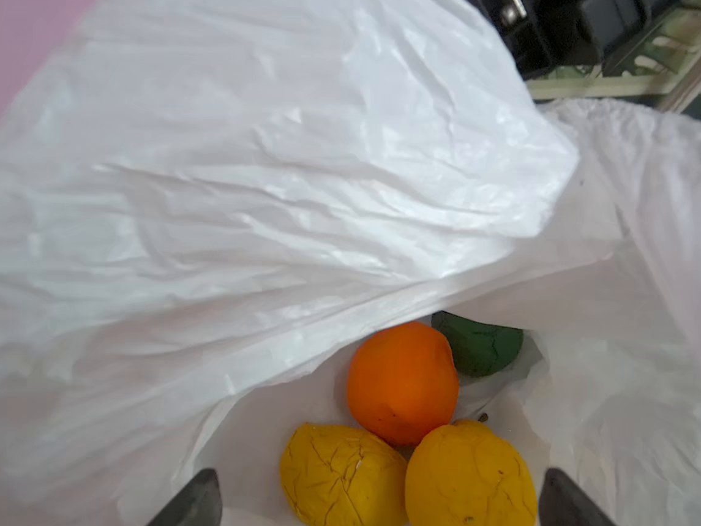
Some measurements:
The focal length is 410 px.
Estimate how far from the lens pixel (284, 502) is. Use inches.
Depth: 11.1 inches.
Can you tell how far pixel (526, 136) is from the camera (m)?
I'd estimate 0.100 meters.
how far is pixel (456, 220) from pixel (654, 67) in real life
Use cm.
That's roughly 22.3 centimeters.
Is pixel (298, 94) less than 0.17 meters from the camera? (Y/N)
Y.
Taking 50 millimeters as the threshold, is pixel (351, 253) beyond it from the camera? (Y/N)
Y.
